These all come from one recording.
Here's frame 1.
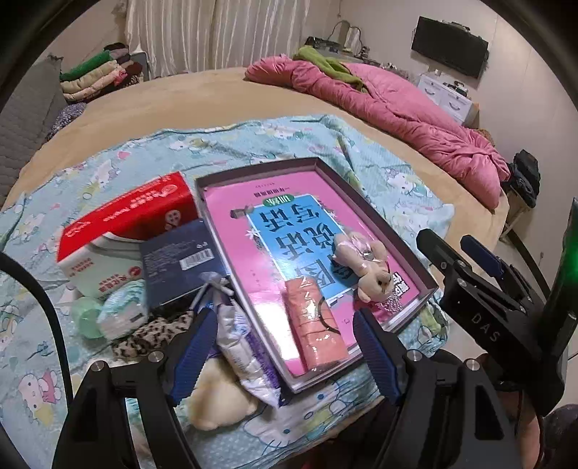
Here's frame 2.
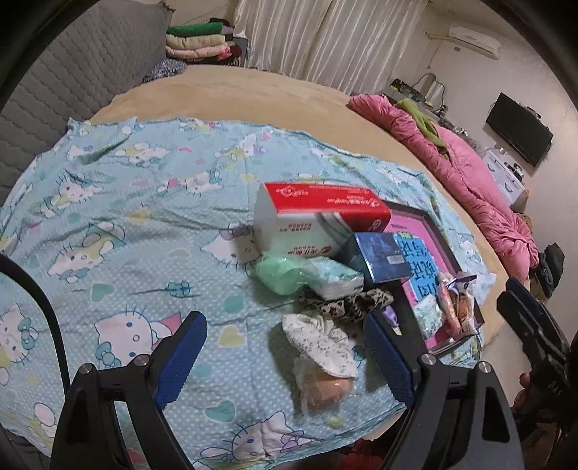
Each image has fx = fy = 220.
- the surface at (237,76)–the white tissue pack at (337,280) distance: 130.7 cm
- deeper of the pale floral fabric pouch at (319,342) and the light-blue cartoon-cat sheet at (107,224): the light-blue cartoon-cat sheet
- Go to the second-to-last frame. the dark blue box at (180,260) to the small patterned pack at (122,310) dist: 7.1 cm
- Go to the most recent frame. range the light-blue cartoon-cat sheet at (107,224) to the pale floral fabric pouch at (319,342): 30.4 cm
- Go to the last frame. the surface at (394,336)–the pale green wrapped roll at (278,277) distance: 15.7 cm
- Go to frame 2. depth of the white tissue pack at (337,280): 22.5 cm
